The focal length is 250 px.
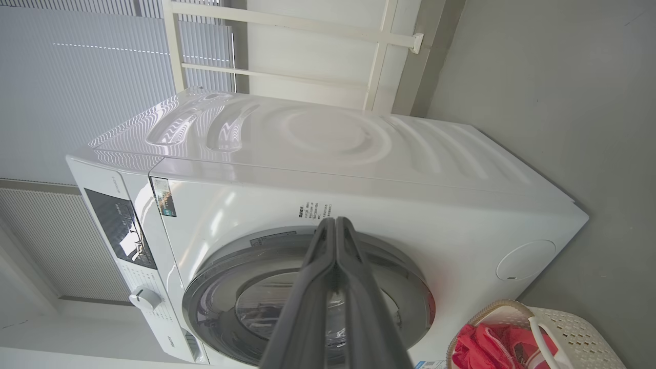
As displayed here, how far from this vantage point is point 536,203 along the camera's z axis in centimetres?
41.0

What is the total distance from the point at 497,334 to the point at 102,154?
0.730 m

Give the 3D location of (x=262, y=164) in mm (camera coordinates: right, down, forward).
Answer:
(-105, -68, 407)

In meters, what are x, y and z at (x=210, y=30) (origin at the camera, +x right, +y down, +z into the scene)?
(-0.493, -0.741, 1.036)

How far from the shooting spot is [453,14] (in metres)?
0.885

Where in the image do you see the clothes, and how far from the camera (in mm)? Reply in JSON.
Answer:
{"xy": [481, 348], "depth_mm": 464}

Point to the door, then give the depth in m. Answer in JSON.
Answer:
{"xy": [410, 287], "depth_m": 0.414}

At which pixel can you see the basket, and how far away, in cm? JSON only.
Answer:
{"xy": [579, 327], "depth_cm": 36.6}

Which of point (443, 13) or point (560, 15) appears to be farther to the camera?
point (443, 13)

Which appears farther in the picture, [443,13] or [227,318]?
[443,13]

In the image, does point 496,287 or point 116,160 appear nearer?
point 116,160

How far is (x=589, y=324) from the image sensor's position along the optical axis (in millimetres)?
376

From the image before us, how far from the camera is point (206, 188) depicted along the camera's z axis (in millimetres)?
348

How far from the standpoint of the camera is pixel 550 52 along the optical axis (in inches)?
20.08

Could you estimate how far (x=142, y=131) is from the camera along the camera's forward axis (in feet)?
1.463

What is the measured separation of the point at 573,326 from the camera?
368 mm

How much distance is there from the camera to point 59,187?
4.595 feet

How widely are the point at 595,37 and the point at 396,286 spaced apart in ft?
1.886

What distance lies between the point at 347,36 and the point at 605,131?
0.993 m

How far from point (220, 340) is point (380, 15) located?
130.3 cm
